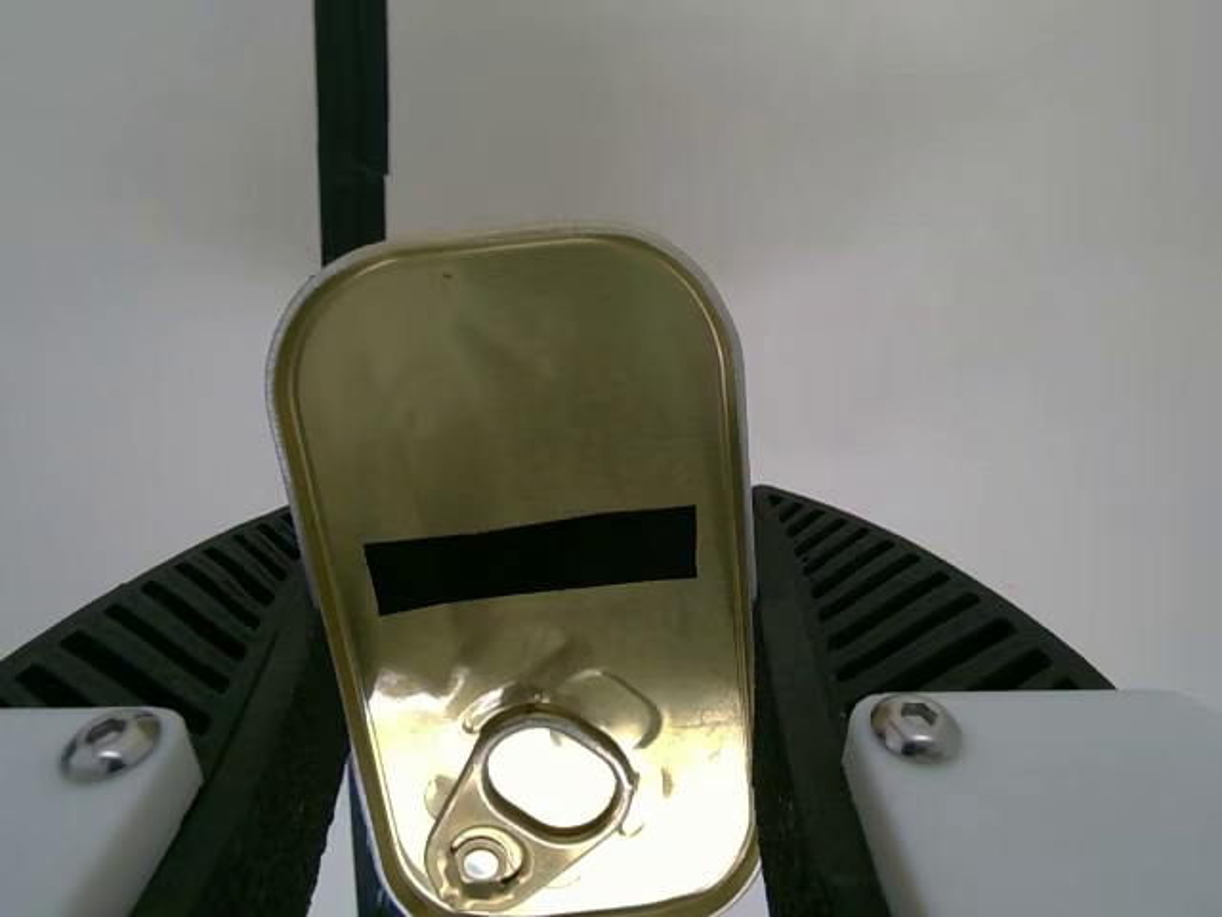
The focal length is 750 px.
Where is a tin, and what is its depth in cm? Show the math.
Position in the image: (506, 411)
Edges: (314, 591), (750, 564)
Span in the image = √((750 - 314)² + (591 - 564)²) = 437 px
Actual span ≈ 5.4 cm
Depth = focal length × actual span / span in the image = 750 × 5.4 / 437 = 9.3 cm
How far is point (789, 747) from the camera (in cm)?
6.9
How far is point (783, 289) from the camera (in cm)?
21.9
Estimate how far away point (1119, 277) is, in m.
0.221
